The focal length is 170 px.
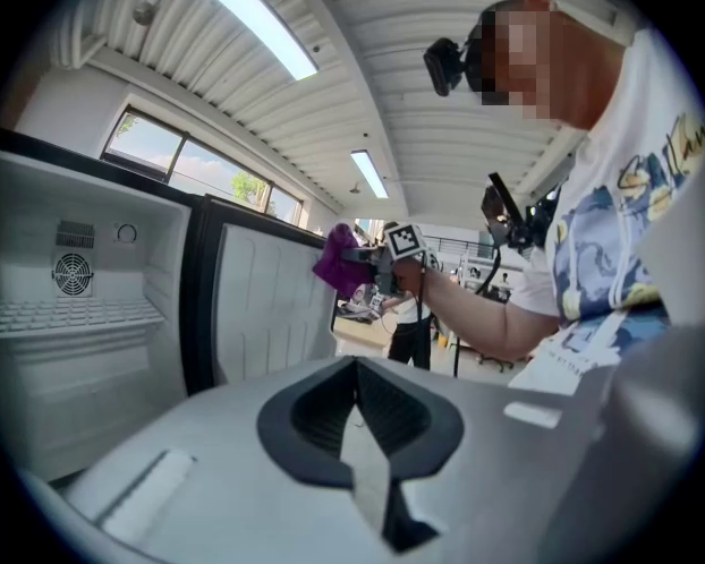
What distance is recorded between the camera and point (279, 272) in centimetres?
32.5

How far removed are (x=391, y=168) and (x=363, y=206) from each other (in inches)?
79.10

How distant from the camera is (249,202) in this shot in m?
2.467

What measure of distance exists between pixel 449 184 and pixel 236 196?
10.758ft

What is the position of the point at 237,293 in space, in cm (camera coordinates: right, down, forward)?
(-19.0, 2.1, 25.2)

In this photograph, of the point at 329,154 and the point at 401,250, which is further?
the point at 329,154

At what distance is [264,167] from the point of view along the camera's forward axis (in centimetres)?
222.0

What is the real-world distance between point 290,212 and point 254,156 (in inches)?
56.31

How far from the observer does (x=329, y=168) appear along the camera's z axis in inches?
101.89

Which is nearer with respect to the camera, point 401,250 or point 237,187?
point 401,250

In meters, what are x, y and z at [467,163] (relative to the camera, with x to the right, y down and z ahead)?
(1.502, -1.531, 1.692)

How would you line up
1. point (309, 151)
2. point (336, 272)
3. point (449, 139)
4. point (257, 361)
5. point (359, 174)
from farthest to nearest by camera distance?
point (359, 174)
point (309, 151)
point (449, 139)
point (336, 272)
point (257, 361)

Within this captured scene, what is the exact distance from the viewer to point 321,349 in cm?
48.3

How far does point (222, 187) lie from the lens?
1.966 metres

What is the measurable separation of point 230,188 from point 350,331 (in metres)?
2.727

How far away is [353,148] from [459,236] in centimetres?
308.4

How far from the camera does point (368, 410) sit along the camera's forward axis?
0.305 feet

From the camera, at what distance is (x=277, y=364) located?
359 mm

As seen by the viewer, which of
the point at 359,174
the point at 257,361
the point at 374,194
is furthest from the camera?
the point at 374,194

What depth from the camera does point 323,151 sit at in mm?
2129

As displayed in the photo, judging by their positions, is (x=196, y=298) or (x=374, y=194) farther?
(x=374, y=194)

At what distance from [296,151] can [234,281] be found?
2866mm

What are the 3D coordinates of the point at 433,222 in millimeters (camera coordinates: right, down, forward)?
(1793, -1309, 3445)
